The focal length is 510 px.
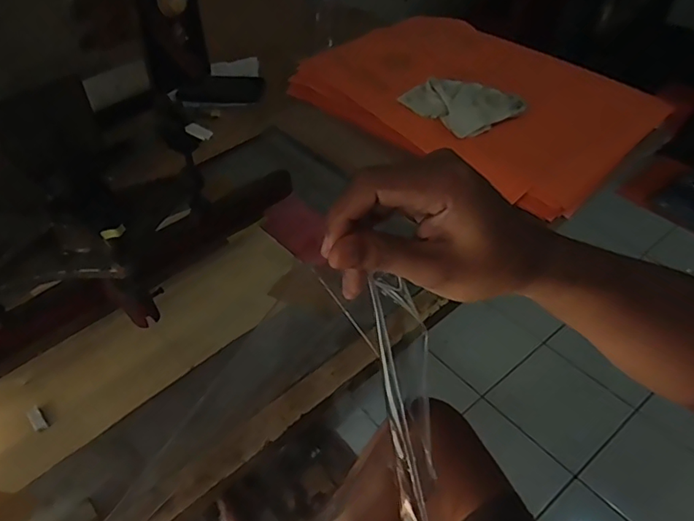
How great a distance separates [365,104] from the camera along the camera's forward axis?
0.884 meters

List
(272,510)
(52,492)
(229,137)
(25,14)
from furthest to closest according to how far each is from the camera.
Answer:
(272,510)
(229,137)
(52,492)
(25,14)

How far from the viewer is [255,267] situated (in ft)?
2.125

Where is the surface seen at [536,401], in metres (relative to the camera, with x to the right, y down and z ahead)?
(0.513, 0.394, 1.474)

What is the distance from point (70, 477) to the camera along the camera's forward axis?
18.15 inches

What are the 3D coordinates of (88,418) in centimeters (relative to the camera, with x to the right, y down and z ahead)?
(-26.8, 16.3, 49.8)

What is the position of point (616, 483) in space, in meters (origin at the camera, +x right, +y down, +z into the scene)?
(0.684, 0.578, 1.385)

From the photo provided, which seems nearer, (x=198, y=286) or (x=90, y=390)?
(x=90, y=390)

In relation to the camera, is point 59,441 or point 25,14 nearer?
point 25,14

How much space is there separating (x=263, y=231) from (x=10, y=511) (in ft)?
1.370

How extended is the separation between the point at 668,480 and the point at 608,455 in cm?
13.0

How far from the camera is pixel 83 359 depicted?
542 millimetres

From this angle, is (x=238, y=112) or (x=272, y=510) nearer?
(x=238, y=112)

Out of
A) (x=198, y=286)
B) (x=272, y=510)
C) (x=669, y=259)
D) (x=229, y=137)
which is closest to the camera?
(x=198, y=286)

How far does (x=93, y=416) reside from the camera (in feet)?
1.638

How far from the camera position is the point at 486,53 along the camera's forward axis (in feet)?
3.407

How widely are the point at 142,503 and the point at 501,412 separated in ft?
4.151

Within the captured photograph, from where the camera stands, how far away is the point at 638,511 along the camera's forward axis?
4.451 ft

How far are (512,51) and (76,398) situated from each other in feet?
3.155

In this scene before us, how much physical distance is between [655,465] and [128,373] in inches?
52.19

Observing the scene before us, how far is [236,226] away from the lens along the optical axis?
2.065ft

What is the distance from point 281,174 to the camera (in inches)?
25.79

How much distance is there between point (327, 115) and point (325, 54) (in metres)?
0.185
